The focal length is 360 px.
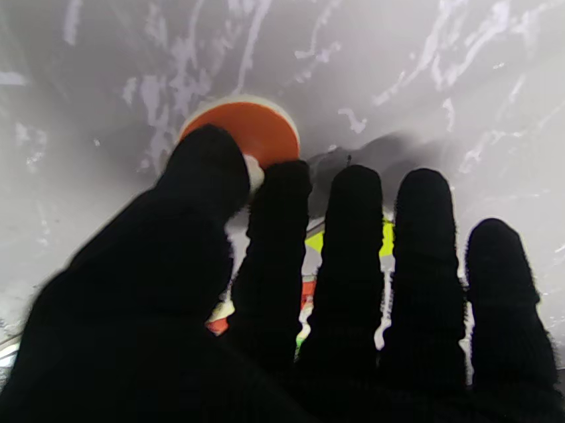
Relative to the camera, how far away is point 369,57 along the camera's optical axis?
0.300 feet

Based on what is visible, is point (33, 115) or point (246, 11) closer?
point (246, 11)

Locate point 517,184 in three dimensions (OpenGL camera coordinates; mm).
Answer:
(92, 10, -134)

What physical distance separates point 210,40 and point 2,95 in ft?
0.200

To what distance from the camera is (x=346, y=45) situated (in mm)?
89

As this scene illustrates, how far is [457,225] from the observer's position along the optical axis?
6.23 inches

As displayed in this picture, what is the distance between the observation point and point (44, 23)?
86 mm

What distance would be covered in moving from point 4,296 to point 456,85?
24.9 centimetres

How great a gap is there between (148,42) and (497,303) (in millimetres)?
117

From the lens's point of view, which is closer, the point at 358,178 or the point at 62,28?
the point at 62,28

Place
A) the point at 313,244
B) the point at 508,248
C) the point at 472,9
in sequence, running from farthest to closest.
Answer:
the point at 313,244, the point at 508,248, the point at 472,9

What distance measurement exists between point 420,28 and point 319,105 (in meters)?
0.033

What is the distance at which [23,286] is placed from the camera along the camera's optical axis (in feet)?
0.673

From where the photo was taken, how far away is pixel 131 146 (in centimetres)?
11.8

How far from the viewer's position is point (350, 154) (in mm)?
120

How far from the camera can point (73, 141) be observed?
0.382 feet

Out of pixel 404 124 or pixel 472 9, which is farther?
pixel 404 124

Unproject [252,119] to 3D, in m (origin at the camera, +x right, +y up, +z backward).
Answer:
(-0.008, 0.027, -0.105)

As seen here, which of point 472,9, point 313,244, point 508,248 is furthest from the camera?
point 313,244

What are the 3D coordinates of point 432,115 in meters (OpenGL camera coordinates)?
(0.046, 0.029, -0.106)

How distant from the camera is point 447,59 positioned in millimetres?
92

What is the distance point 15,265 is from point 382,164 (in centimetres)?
17.9

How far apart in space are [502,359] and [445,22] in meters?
0.090
